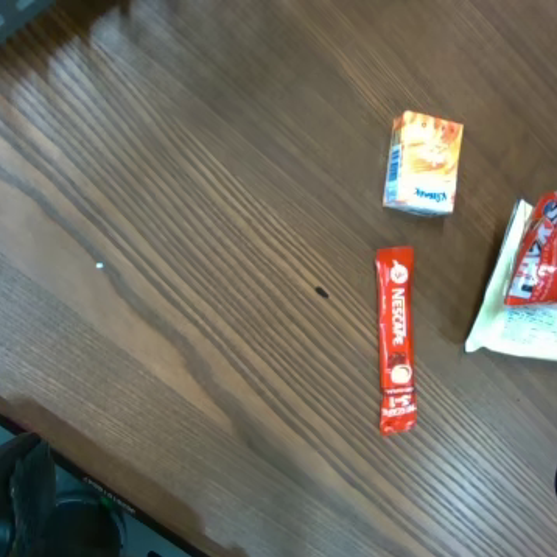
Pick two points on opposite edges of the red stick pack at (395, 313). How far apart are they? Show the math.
Physical size ≈ 15.5 cm
Edges: (394, 248), (398, 431)
Size in the image = √((398 - 394)² + (431 - 248)²) = 183 px
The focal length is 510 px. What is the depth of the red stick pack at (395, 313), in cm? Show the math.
Distance from the camera = focal length · physical size / size in the image = 510 · 15.5 / 183 = 43.2 cm
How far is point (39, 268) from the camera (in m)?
0.346
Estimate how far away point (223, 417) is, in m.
0.388
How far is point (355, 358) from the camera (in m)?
0.417
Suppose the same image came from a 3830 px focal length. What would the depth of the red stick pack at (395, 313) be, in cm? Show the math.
Distance from the camera = focal length · physical size / size in the image = 3830 · 15.5 / 183 = 324.4 cm
